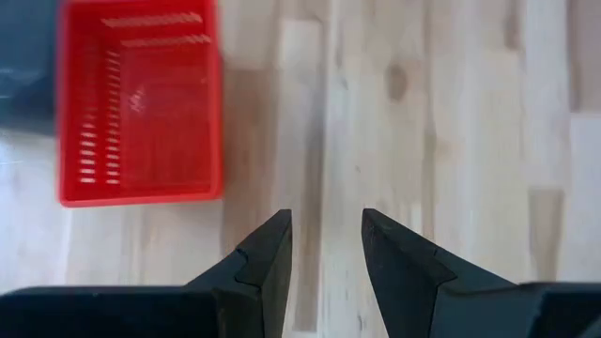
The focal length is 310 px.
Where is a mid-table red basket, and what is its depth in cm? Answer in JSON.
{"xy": [141, 103], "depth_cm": 27.0}
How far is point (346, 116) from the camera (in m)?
0.271
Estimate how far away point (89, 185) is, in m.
0.225
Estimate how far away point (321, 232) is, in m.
0.262
